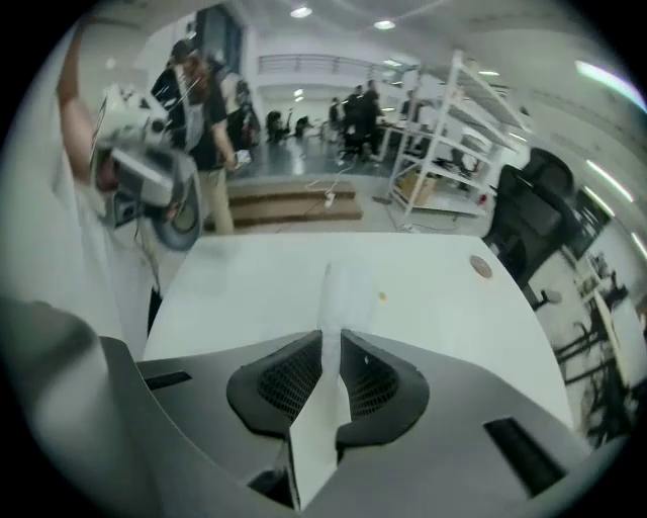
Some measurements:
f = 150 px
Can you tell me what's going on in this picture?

A gripper with two dark textured fingers hovers at a white table in a bright, open workspace, with people standing around and office chairs and a white rack in the background.

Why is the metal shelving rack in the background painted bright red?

It's white, not red.

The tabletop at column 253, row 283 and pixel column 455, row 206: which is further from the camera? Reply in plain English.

Looks like pixel column 455, row 206.

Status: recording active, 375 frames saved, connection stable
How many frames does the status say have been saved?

375 frames

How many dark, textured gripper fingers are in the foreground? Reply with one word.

Two

